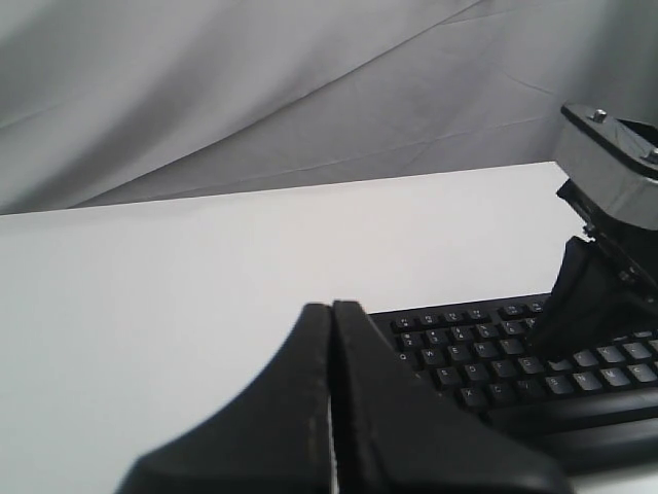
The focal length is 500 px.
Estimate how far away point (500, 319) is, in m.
0.380
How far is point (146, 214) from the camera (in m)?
0.589
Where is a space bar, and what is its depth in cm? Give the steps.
Pixel: (597, 411)
Opposite edges: (572, 399), (576, 429)
Size in the image = sqrt((576 - 572)^2 + (429 - 399)^2) = 30 px
Physical size: about 1.8 cm
Depth = focal length * physical size / size in the image = 500 * 1.8 / 30 = 30.0 cm
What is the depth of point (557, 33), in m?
0.926
